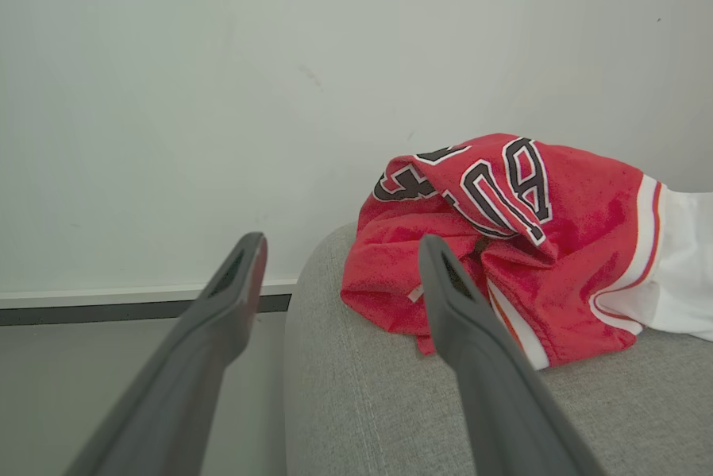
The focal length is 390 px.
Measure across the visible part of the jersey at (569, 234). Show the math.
Actual size ≈ 13.2 cm
Edge pixels: (553, 365), (581, 150)
Size in pixels = √((581 - 553)² + (365 - 150)²) = 217 px
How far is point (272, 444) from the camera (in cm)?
52.4
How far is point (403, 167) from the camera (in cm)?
27.3
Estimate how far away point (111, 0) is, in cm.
44.7
